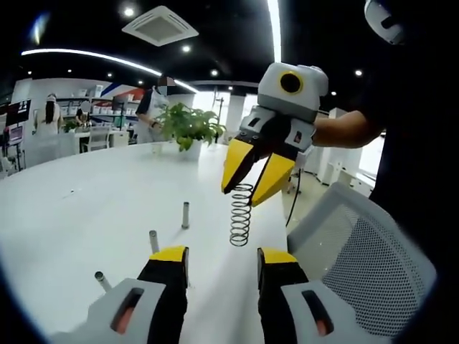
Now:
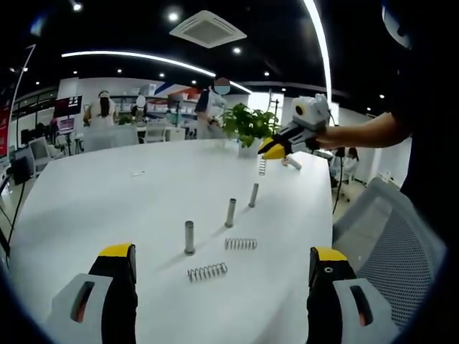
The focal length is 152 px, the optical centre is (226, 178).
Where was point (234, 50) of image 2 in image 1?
[184, 48]
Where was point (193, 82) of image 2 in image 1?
[140, 82]
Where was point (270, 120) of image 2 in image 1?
[211, 120]
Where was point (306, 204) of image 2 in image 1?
[252, 215]
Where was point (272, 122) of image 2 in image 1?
[213, 122]
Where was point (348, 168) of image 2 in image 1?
hidden
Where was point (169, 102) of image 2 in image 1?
[114, 104]
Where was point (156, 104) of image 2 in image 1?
[102, 106]
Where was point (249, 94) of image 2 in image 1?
[195, 93]
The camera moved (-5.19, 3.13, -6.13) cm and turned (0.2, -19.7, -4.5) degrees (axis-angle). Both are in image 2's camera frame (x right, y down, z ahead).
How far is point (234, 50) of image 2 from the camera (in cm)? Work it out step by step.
Same point in image 1: (184, 48)
Lens distortion: too large to triangulate
Depth by eye ≈ 287.8 cm
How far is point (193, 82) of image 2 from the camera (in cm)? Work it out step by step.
Same point in image 1: (140, 82)
Lens distortion: too large to triangulate
Depth by eye ≈ 470.7 cm
